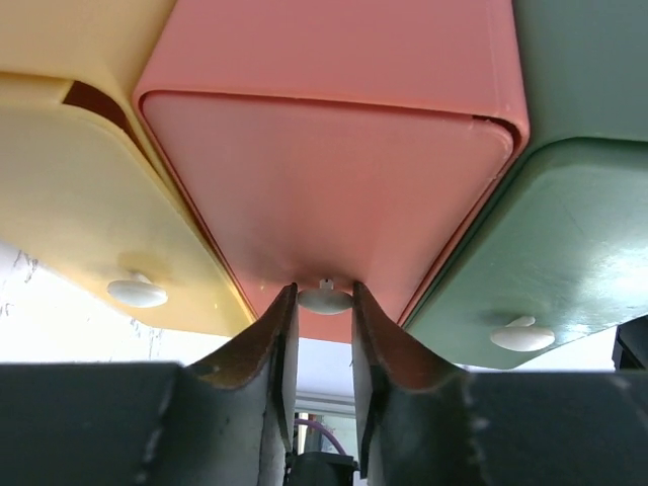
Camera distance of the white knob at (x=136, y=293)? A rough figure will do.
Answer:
14cm.
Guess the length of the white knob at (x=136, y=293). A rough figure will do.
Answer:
2cm.
